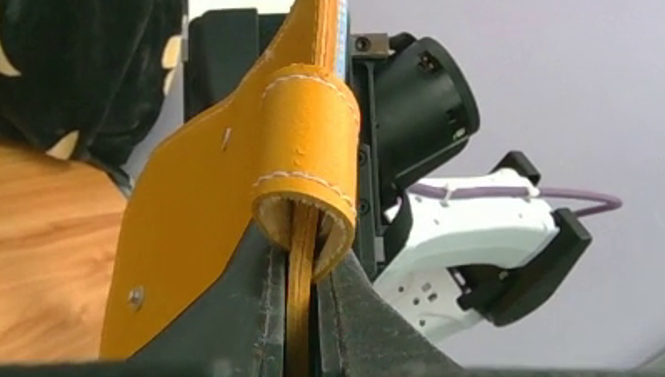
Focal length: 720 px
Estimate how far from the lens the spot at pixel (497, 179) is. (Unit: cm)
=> 53.7 cm
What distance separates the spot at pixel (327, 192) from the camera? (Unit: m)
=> 0.107 m
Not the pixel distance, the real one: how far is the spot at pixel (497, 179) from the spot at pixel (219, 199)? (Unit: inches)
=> 16.1 in
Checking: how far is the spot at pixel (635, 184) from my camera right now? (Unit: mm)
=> 837 mm
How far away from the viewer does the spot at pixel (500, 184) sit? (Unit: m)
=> 0.531 m
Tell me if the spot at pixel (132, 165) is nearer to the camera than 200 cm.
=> yes
